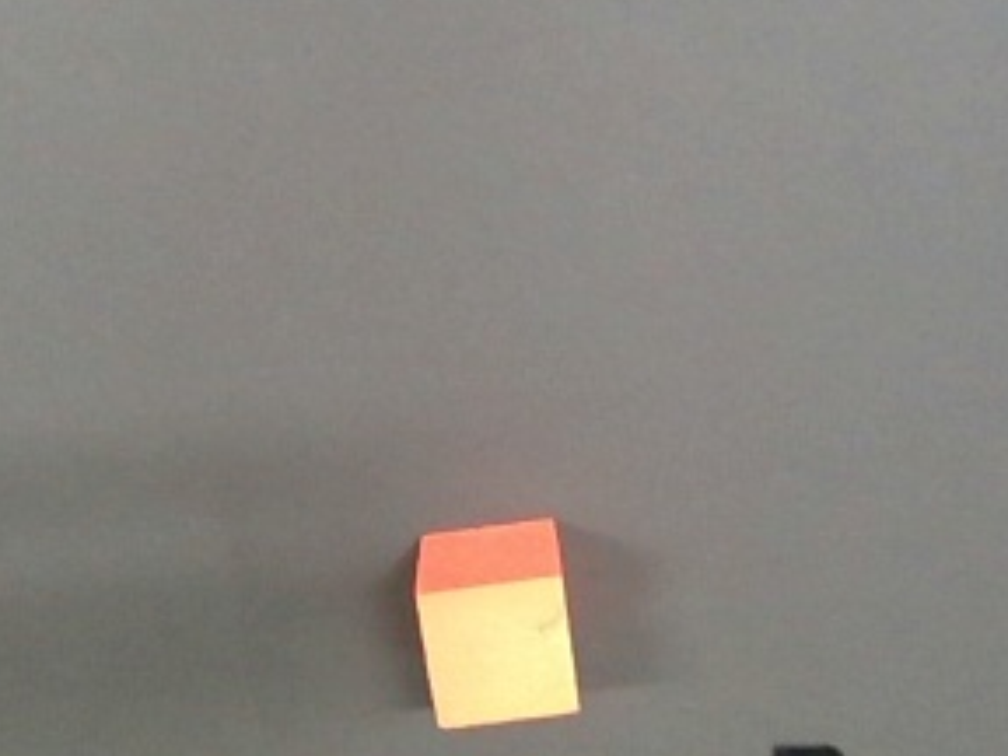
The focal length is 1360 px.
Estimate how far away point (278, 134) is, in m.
0.56
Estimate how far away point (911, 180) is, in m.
0.56
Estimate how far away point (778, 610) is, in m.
0.61
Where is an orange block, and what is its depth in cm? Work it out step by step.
Location: (491, 582)
Endpoints: (482, 529), (507, 720)
Span in pixels = √((507 - 482)² + (720 - 529)²) = 193 px
True span ≈ 8.1 cm
Distance = focal length × true span / span in pixels = 1360 × 8.1 / 193 = 57.1 cm
